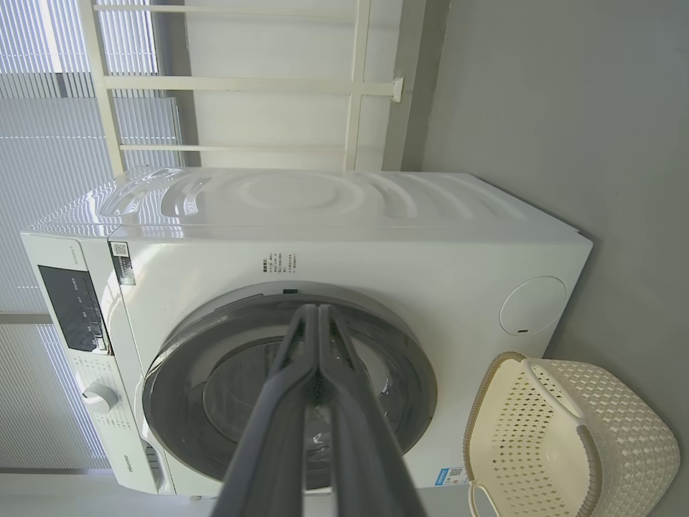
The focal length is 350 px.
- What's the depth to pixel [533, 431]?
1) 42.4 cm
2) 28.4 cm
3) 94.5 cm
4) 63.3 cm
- 4
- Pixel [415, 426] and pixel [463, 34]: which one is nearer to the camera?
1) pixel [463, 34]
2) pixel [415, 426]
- 2
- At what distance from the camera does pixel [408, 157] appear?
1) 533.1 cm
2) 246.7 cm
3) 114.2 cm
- 3
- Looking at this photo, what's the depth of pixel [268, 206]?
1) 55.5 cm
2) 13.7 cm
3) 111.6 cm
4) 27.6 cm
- 1
